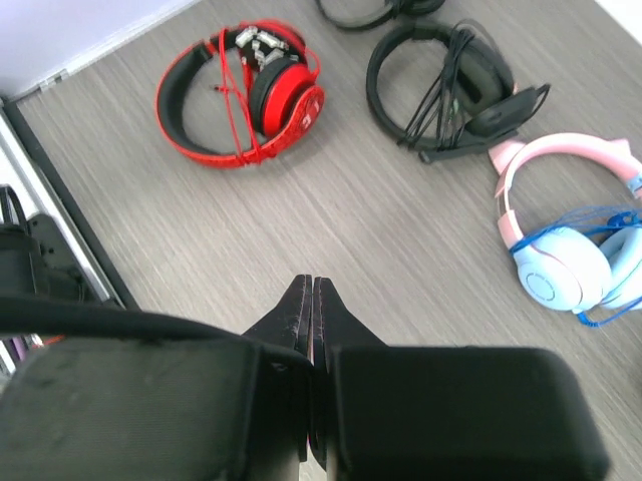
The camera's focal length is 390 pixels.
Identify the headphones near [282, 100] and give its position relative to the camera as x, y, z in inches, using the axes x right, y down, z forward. (-1.6, -5.6, 15.8)
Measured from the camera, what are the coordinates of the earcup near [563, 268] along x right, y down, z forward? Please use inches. (9.0, 1.1, 14.6)
